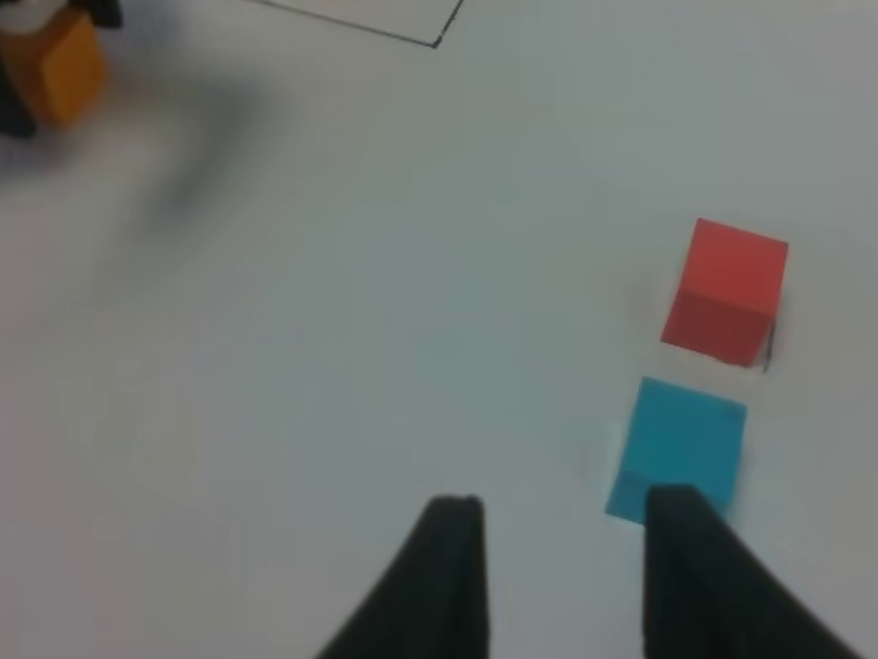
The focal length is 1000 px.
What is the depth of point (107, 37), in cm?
52.7
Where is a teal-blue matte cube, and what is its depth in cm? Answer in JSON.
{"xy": [680, 453], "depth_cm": 36.1}
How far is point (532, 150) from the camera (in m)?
0.501
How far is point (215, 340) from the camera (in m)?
0.415
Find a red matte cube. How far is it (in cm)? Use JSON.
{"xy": [727, 293], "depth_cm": 40.7}
